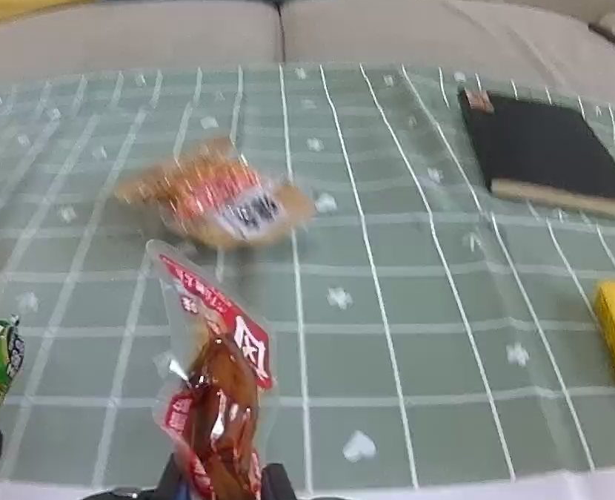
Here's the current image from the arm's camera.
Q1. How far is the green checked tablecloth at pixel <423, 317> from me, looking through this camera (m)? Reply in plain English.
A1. That's 0.309 m.

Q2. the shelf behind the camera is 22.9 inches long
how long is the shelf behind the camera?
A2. the shelf is 22.9 inches long.

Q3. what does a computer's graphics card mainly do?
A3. it mainly renders the images and video that get shown on the screen.

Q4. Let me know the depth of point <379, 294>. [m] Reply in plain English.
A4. About 0.322 m.

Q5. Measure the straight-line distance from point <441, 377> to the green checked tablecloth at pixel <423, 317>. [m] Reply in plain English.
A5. 0.044 m

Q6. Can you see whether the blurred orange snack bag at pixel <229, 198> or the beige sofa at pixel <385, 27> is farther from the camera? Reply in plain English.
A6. The farther one is the beige sofa.

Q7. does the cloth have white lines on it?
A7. yes, white lines run across the cloth.

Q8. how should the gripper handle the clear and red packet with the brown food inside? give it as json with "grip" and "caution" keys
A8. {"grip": "hold it gently but firmly by the packet", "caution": "don't squeeze hard, the wrapper could burst or the food could get crushed"}

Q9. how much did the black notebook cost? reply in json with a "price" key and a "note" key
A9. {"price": null, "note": "can't tell what it cost from a photo"}

